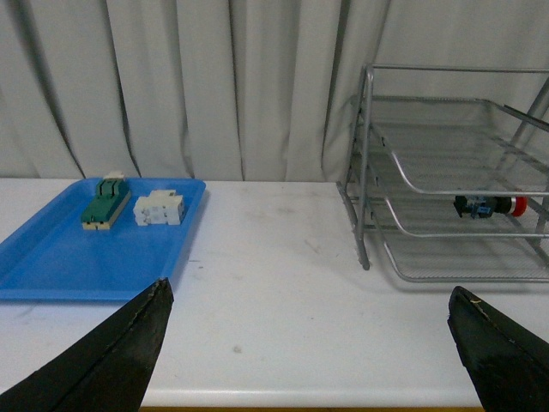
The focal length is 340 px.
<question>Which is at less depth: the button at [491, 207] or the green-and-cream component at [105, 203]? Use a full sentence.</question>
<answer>Comparing how far the button at [491, 207] and the green-and-cream component at [105, 203] are from the camera, the nearer is the button.</answer>
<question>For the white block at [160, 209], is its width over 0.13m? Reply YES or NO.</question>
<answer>NO</answer>
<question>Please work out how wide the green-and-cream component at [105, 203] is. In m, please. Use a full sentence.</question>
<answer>To fit around the green-and-cream component at [105, 203], the fingers should spread 0.055m.</answer>
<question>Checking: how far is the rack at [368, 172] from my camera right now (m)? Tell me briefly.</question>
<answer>The rack at [368, 172] appears at a camera distance of 0.526m.</answer>
